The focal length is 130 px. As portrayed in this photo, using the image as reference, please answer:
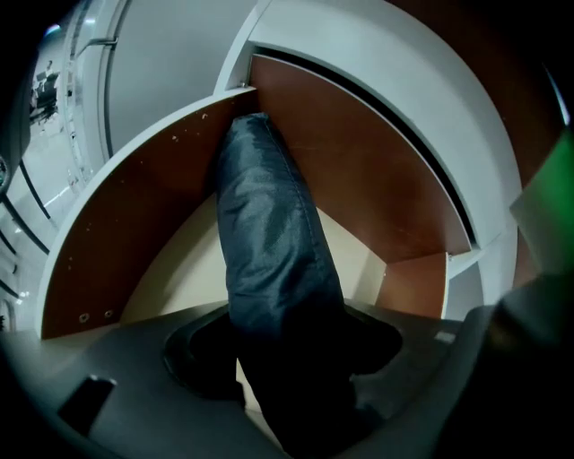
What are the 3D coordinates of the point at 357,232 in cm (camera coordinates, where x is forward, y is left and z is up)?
(17.9, -10.1, -0.1)

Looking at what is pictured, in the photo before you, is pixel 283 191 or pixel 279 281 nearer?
pixel 279 281

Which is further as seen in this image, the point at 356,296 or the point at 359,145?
the point at 356,296

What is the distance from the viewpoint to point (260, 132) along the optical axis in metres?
0.119

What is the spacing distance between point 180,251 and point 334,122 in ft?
0.636

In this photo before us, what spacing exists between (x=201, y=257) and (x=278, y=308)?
4.04 inches

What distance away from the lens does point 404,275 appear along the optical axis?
0.148 meters

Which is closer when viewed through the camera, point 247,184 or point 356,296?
point 247,184

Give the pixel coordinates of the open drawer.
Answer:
(153, 206)

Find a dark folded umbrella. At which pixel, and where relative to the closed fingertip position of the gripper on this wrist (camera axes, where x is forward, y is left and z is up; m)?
(265, 234), offset (-0.015, 0.022, 0.051)

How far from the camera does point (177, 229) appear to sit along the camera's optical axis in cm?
13.1

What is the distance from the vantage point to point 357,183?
124 millimetres

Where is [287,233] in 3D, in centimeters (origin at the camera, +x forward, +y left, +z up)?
(9.5, -0.1, -0.1)

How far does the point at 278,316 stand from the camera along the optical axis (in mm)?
76

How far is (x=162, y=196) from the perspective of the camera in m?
0.091

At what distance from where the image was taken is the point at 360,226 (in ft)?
0.546

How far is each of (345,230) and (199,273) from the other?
193 mm

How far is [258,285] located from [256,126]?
0.149 metres

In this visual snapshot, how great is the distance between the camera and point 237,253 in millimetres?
98
